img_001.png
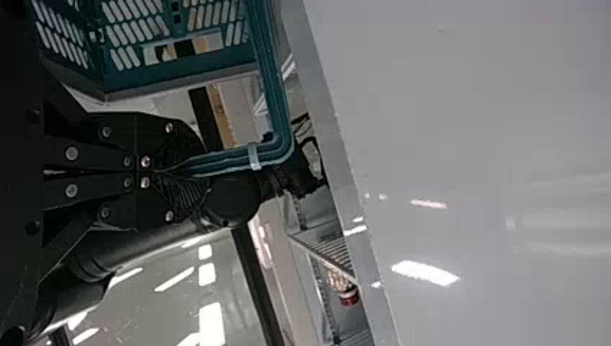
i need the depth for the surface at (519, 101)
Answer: 232 millimetres
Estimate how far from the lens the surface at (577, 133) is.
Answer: 247 millimetres
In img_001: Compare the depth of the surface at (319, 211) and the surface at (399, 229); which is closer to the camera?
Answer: the surface at (399, 229)
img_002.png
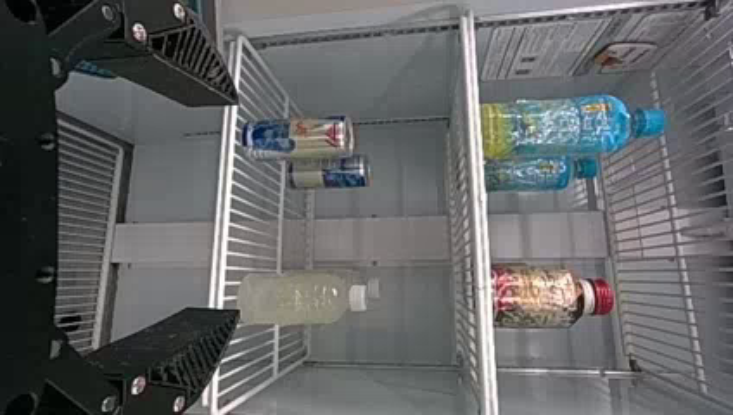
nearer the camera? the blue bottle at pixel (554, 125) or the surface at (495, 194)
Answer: the blue bottle at pixel (554, 125)
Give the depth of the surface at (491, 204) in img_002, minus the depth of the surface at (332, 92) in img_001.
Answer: 536 millimetres
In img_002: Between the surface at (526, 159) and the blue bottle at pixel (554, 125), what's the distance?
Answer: 164 millimetres
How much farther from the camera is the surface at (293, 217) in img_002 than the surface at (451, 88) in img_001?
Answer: 550 millimetres
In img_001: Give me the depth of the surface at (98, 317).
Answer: 688 millimetres
